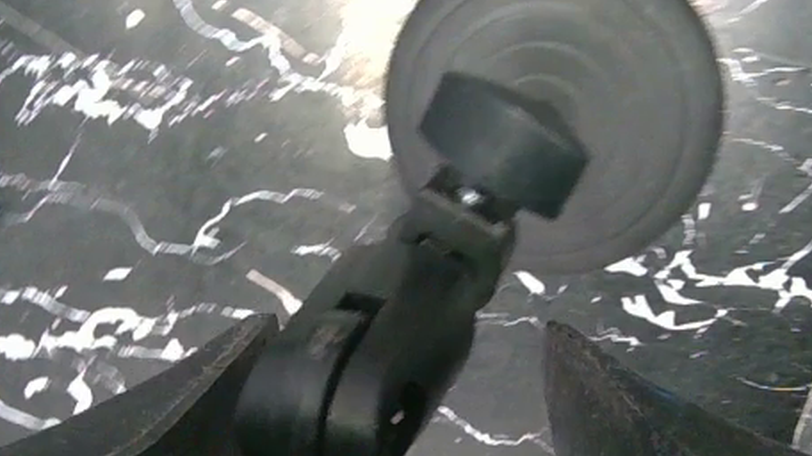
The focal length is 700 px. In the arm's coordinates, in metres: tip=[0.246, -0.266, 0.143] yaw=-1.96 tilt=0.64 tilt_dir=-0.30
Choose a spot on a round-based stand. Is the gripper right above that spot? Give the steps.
Round-based stand: pixel (565, 22)
Going straight down, the gripper lands at: (410, 336)
Gap right in the image ≈ 0.045 m
Gap up in the image ≈ 0.074 m
Image right, in the arm's axes = (cos(yaw), sin(yaw)) = (cos(-1.96), sin(-1.96)) = (-0.379, -0.925)
Image up, in the arm's axes = (-sin(yaw), cos(yaw)) = (0.925, -0.379)
Move = gap right × image right + gap up × image up = 0.045 × (-0.379, -0.925) + 0.074 × (0.925, -0.379) = (0.051, -0.070) m
Target = tip + move = (0.246, -0.266) + (0.051, -0.070) = (0.297, -0.336) m
Length of the move = √(0.051² + (-0.070)²) = 0.087 m
Lined up (within 0.02 m)? 0.087 ≥ 0.02, so no
